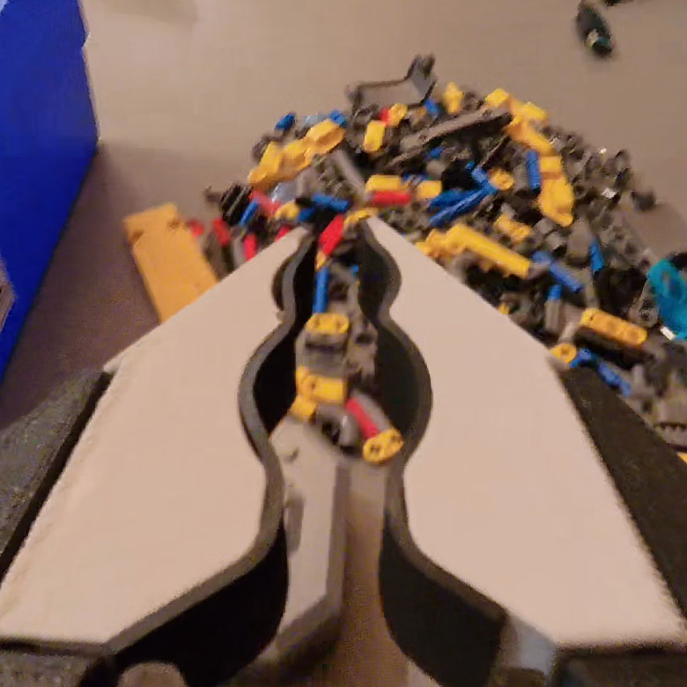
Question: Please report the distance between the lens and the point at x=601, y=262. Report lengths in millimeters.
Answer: 284 millimeters

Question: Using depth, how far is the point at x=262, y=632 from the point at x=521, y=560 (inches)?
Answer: 1.1 inches

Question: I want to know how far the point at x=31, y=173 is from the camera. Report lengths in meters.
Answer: 0.253 meters

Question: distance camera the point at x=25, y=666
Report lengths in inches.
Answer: 2.5 inches

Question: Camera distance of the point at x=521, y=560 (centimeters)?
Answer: 7.2 centimeters

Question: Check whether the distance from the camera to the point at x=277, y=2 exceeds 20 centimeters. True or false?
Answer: true

